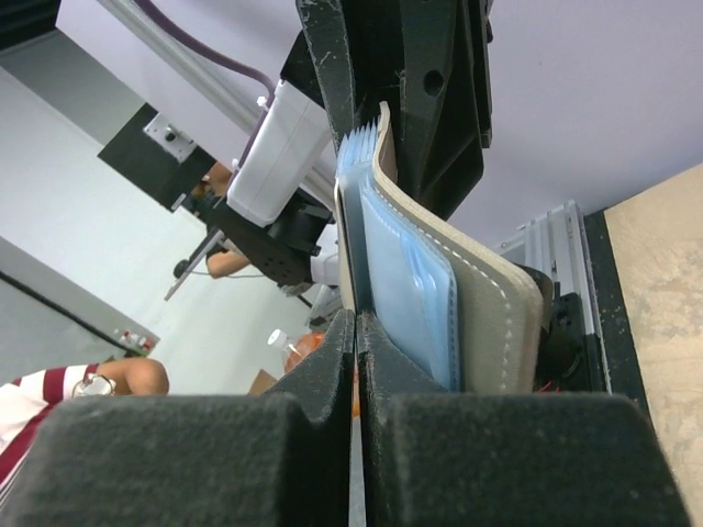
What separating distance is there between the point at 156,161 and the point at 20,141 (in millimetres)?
2140

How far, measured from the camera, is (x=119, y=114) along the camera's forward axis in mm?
2949

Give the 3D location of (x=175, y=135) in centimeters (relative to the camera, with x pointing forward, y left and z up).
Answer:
(112.3, 48.2, 35.1)

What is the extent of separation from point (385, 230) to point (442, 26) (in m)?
0.10

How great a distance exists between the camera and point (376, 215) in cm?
12.0

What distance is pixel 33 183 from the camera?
252.1cm

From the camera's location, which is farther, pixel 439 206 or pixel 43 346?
pixel 43 346

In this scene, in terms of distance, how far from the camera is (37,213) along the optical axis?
2.49 m

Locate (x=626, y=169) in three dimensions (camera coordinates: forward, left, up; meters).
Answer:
(0.612, -0.384, 0.143)

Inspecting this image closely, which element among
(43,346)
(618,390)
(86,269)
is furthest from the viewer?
(86,269)

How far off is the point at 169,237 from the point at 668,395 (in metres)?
2.90

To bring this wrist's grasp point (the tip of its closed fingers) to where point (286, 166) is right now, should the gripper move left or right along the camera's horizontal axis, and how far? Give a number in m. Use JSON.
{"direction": "left", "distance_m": 0.063}

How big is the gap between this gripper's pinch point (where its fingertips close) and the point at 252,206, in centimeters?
31.2

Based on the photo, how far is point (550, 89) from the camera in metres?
0.56

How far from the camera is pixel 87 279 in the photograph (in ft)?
8.23

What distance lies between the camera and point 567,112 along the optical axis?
57.7cm

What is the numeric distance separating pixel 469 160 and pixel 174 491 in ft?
0.69

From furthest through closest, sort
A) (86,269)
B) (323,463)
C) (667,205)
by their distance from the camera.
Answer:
(86,269), (667,205), (323,463)

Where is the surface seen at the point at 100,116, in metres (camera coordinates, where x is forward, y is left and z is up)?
(2.881, 1.746, 1.031)

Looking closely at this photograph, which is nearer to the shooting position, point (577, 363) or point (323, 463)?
point (323, 463)

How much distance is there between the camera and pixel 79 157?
2.71 metres

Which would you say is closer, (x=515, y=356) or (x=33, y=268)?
(x=515, y=356)

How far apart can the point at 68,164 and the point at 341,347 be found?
3199 millimetres

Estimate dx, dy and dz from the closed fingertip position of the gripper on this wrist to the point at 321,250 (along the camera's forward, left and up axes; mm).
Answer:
(319, 39, 36)

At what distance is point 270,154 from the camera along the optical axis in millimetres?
377

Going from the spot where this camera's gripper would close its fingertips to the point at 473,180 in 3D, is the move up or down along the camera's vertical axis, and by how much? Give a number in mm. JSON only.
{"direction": "up", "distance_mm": 61}

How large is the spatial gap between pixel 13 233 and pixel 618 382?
297.5 centimetres
